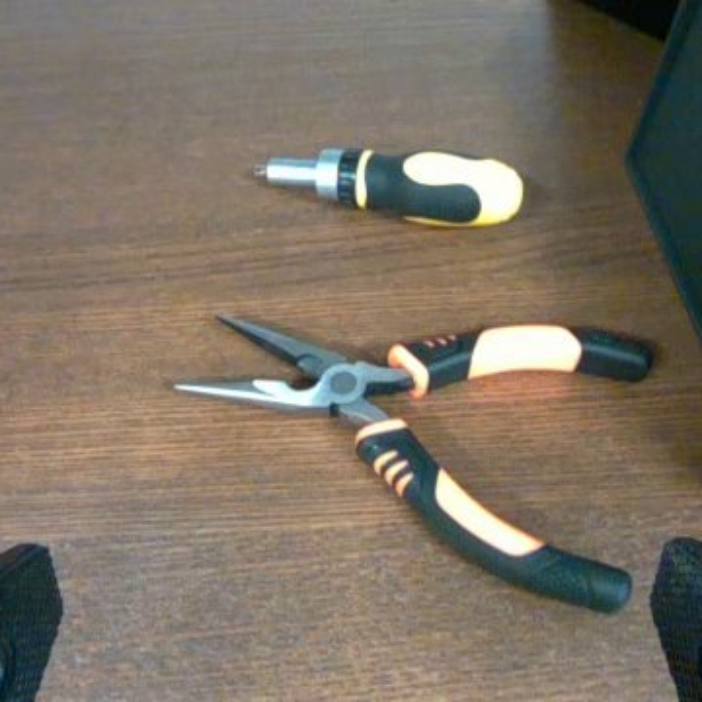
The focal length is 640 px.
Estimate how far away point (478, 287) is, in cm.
25.6
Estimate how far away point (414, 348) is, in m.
0.221
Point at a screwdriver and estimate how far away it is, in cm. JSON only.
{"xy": [443, 188], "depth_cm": 25.1}
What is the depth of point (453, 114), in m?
0.318
